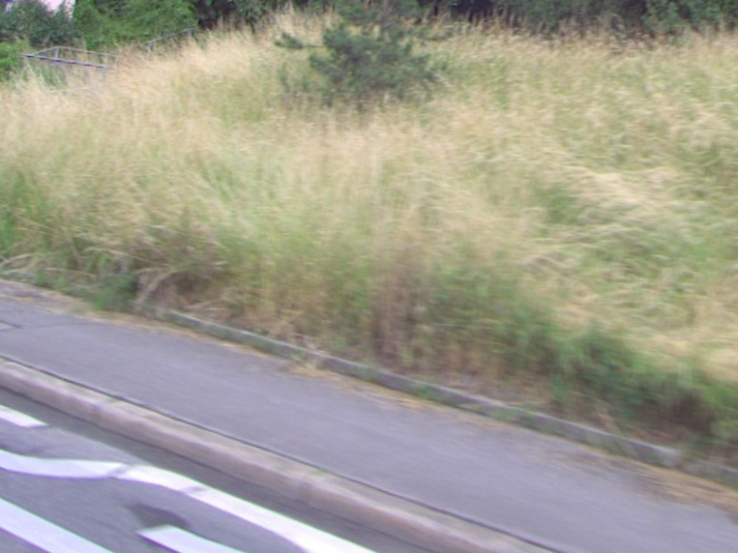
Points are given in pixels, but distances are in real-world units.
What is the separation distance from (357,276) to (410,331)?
28.0 inches

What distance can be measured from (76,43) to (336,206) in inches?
853

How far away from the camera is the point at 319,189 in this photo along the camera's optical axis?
7924 millimetres

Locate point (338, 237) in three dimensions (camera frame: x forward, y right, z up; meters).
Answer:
(7.50, -0.23, 0.30)

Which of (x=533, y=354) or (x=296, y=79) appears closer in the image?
(x=533, y=354)

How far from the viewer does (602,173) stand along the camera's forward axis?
9341 millimetres

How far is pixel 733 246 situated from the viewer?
8430mm

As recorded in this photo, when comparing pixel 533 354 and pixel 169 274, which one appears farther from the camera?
pixel 169 274

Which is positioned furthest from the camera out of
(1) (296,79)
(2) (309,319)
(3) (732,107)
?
(1) (296,79)

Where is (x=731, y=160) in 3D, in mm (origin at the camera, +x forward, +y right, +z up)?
(9728, 3857, 1177)

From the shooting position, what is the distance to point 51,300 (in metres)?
8.68

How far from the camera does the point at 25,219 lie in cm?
1007

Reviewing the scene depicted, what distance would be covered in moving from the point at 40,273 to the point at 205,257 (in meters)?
2.03

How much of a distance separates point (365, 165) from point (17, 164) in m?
3.84

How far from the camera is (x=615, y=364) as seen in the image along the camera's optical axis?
19.0ft

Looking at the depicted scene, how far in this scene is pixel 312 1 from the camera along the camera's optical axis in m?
23.0

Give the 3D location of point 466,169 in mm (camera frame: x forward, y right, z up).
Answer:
(9145, 948, 995)

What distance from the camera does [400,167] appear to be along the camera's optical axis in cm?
957

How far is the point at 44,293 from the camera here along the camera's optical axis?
9262 millimetres

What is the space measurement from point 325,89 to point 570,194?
8.60 m

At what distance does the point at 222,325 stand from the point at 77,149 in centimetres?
441

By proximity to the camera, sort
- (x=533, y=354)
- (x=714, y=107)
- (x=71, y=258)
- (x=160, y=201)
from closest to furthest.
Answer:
(x=533, y=354) < (x=160, y=201) < (x=71, y=258) < (x=714, y=107)

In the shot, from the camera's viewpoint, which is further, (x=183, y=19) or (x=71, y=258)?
(x=183, y=19)
